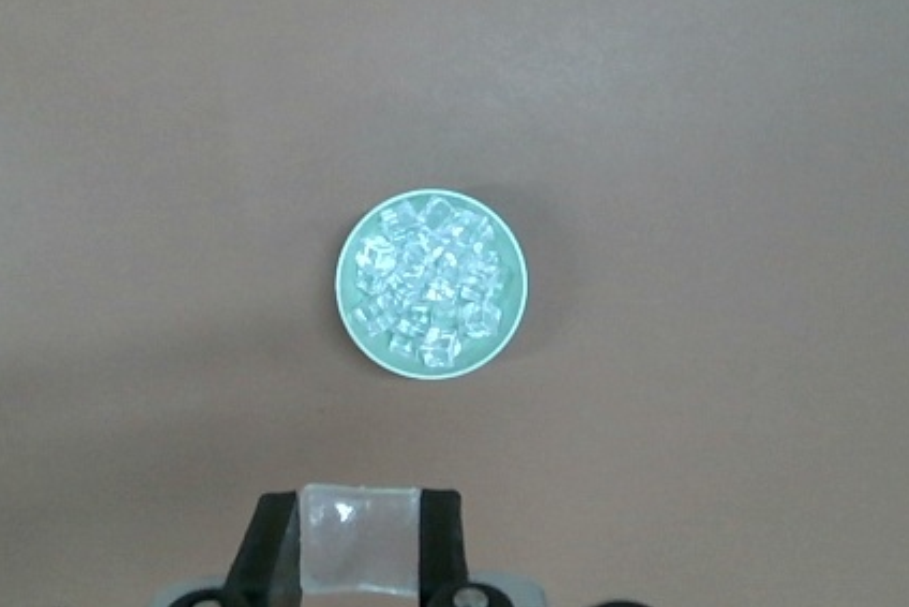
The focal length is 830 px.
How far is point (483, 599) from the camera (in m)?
0.12
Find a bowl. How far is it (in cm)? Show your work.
Pixel: (359, 316)
Edge pixels: (335, 284), (528, 284)
Apparent span = 528 - 335 = 193 px
True span ≈ 13.6 cm
Distance from the camera = focal length × true span / apparent span = 830 × 13.6 / 193 = 58.5 cm
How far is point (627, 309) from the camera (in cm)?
63.0
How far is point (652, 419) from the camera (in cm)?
63.7
